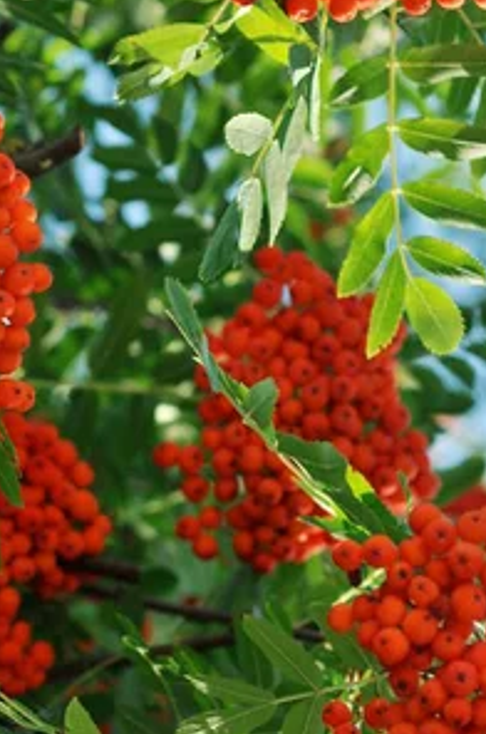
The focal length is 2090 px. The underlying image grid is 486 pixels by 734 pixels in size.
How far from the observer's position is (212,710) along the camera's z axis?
2385 mm

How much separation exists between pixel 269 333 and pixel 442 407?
0.58 meters

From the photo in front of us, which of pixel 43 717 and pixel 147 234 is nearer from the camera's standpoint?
pixel 43 717

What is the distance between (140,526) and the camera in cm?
357

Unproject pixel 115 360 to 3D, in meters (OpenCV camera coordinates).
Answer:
(-0.20, -0.01, 3.23)

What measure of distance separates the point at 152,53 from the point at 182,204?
3.39 ft

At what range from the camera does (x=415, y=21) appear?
2.87 metres

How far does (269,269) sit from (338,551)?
0.80 meters

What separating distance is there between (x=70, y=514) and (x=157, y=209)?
755 millimetres

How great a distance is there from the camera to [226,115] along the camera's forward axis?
12.0ft

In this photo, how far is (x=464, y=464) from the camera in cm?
344

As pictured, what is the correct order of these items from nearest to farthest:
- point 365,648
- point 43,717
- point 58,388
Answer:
point 365,648 < point 43,717 < point 58,388

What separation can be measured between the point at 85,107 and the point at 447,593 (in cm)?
150

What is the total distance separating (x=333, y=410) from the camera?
2.89 metres

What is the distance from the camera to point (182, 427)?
3562 mm

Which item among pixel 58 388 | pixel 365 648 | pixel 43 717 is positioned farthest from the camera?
pixel 58 388

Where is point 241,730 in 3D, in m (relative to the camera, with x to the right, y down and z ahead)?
(0.00, 0.40, 2.31)

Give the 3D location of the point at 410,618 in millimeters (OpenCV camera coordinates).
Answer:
(174, 262, 2169)

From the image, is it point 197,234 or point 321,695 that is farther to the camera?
point 197,234

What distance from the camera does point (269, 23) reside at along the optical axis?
252 centimetres

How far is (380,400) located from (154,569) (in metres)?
0.42

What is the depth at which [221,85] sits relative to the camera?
3.65 m

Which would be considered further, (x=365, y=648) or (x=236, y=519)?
(x=236, y=519)
